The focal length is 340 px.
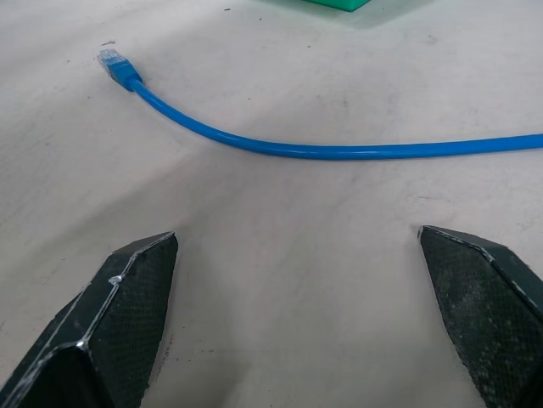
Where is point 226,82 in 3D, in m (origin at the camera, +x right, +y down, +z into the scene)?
(-0.019, -0.059, 0.162)

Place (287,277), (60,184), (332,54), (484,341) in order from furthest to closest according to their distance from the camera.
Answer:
(332,54), (60,184), (287,277), (484,341)

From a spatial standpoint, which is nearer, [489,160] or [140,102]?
[489,160]

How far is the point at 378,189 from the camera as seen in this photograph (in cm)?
11.5

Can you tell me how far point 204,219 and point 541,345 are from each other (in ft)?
0.29

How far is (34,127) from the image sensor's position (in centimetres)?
15.8

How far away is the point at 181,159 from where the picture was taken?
134mm

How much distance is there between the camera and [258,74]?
16.4 centimetres

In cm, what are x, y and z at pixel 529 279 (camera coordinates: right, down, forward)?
(5.1, 1.5, 6.4)

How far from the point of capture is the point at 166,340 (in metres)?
0.09

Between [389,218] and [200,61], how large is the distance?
0.13 metres

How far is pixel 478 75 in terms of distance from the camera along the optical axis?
14.6cm

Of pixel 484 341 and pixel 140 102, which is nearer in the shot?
pixel 484 341

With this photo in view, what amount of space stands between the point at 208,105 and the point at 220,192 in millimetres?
51

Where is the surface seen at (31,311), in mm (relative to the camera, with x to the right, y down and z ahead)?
(-69, 32, 97)

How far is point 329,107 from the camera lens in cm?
14.1

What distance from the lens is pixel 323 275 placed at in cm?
9.6

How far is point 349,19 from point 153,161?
0.462 ft

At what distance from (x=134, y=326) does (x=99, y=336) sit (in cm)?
1.1

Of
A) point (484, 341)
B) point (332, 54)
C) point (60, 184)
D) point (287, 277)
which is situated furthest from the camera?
point (332, 54)

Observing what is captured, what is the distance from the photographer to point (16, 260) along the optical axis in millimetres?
114

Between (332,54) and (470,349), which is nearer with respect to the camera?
(470,349)
